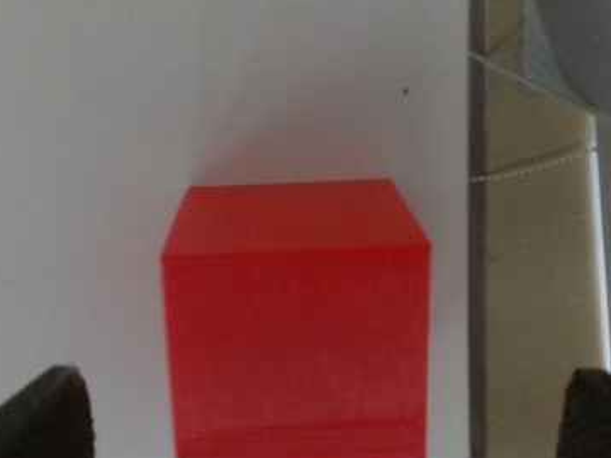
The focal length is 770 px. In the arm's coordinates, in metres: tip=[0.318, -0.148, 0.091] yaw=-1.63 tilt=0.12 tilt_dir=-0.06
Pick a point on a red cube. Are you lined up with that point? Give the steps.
Red cube: at (296, 329)
Going straight down, the gripper lands at: (322, 351)
Gap right in the picture ≈ -0.004 m
Gap up in the picture ≈ 0.004 m
Picture right, in the arm's axes = (cos(yaw), sin(yaw)) = (cos(-1.63), sin(-1.63)) = (-0.059, -0.998)
Picture up, in the arm's axes = (-sin(yaw), cos(yaw)) = (0.998, -0.059)
Move = gap right × picture right + gap up × picture up = -0.004 × (-0.059, -0.998) + 0.004 × (0.998, -0.059) = (0.004, 0.004) m
Target = tip + move = (0.318, -0.148) + (0.004, 0.004) = (0.322, -0.144) m
Distance to move = √(0.004² + 0.004²) = 0.006 m
Lined up (within 0.02 m)? 0.006 < 0.02, so yes
